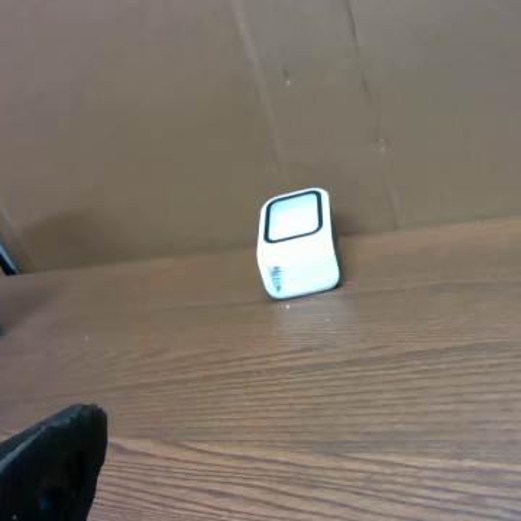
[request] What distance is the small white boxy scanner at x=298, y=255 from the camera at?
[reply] 20.8 inches
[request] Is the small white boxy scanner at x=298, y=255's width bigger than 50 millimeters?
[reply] yes
